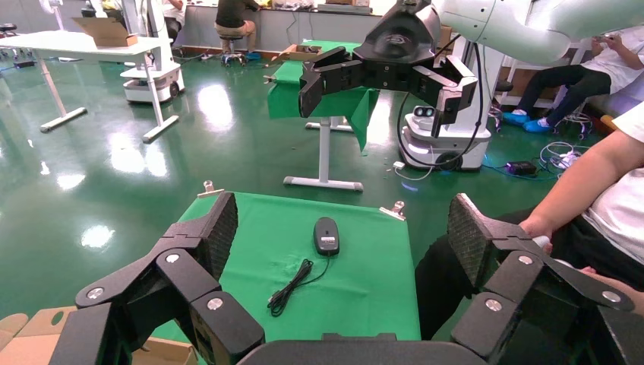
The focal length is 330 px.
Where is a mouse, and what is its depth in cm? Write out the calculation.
Position in the image: (326, 235)
Endpoints: (314, 236), (339, 236)
Apparent size = 339 - 314 = 25 px
Real size ≈ 6.4 cm
Distance = focal length * real size / apparent size = 330 * 6.4 / 25 = 84.5 cm
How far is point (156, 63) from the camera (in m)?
3.517
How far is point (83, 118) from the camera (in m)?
3.110
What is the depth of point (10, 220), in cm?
187.5
